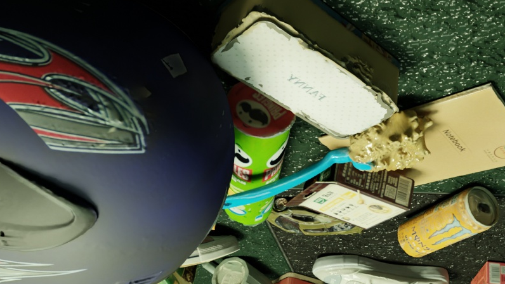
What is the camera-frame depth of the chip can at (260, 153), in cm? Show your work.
Edge pixels: (255, 90), (252, 226)
Actual size across the line of sight ≈ 15.9 cm
Size in pixels = √((255 - 252)² + (226 - 90)²) = 136 px
Focal length ≈ 580 px
Depth = focal length × actual size / size in pixels = 580 × 15.9 / 136 = 67.8 cm
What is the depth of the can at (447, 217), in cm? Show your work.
Edge pixels: (398, 241), (497, 201)
Actual size across the line of sight ≈ 14.5 cm
Size in pixels = √((497 - 398)² + (241 - 201)²) = 107 px
Depth = focal length × actual size / size in pixels = 580 × 14.5 / 107 = 78.6 cm
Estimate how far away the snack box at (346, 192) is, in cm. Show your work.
Edge pixels: (278, 212), (413, 181)
Actual size across the line of sight ≈ 17.5 cm
Size in pixels = √((413 - 278)² + (212 - 181)²) = 139 px
Depth = focal length × actual size / size in pixels = 580 × 17.5 / 139 = 73.0 cm
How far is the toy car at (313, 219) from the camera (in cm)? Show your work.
Edge pixels: (276, 199), (359, 232)
Actual size across the line of sight ≈ 13.0 cm
Size in pixels = √((359 - 276)² + (232 - 199)²) = 89 px
Depth = focal length × actual size / size in pixels = 580 × 13.0 / 89 = 84.7 cm
